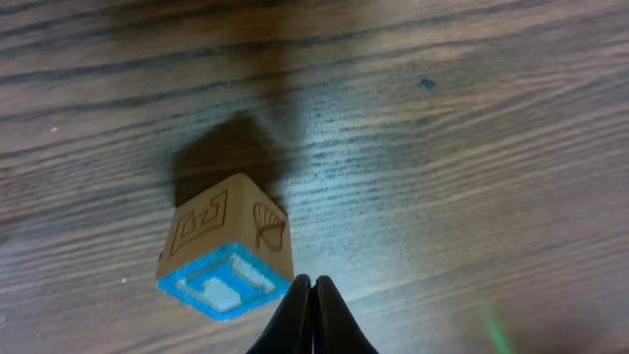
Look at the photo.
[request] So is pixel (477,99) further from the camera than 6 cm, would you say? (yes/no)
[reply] yes
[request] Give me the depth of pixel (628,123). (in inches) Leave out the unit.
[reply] 4.5
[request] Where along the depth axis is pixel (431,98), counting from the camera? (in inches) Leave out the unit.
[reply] 3.9
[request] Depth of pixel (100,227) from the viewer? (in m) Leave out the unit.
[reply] 0.113
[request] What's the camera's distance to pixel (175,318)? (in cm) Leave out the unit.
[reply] 15.5
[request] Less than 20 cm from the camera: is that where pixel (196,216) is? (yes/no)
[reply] yes
